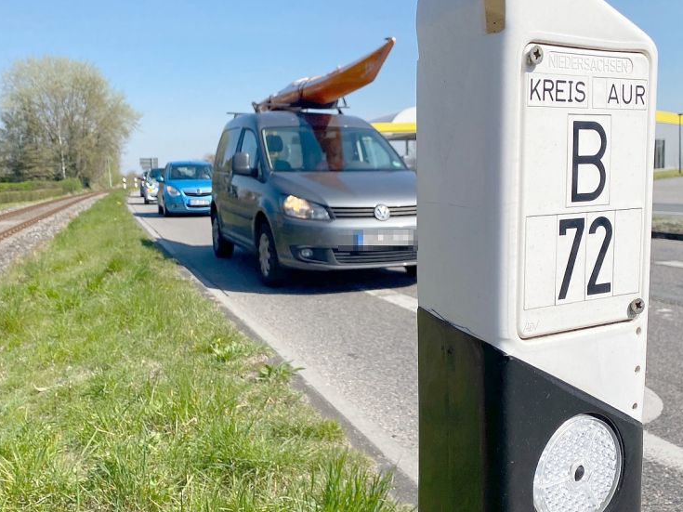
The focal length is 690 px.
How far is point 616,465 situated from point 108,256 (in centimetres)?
915

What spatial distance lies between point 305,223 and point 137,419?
162 inches

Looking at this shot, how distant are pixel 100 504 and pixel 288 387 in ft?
4.90

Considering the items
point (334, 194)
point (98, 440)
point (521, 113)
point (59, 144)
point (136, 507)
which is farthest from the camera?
point (59, 144)

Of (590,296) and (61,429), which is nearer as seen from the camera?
(590,296)

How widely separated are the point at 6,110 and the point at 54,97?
506cm

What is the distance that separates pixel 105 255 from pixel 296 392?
23.0 feet

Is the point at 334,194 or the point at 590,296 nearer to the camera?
the point at 590,296

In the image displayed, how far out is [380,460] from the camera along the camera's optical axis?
296 centimetres

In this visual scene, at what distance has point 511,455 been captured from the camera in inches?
46.3

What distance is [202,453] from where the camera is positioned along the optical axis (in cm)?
262

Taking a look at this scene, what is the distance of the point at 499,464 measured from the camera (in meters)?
1.18

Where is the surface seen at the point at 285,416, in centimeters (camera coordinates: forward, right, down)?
(316, -26, 74)

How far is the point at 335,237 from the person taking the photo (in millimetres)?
6836

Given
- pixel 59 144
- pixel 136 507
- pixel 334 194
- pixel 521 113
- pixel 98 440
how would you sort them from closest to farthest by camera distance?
pixel 521 113
pixel 136 507
pixel 98 440
pixel 334 194
pixel 59 144

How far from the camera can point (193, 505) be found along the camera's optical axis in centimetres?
223

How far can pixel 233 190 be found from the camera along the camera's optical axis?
351 inches

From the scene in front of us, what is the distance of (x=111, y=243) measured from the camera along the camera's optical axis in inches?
443

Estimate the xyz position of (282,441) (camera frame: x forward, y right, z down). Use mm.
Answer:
(2860, -243, 772)

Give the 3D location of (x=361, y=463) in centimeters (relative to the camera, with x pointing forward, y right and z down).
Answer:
(274, 8, 82)

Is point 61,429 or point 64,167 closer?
point 61,429

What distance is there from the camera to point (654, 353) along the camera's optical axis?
468cm

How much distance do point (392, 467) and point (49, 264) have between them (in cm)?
772
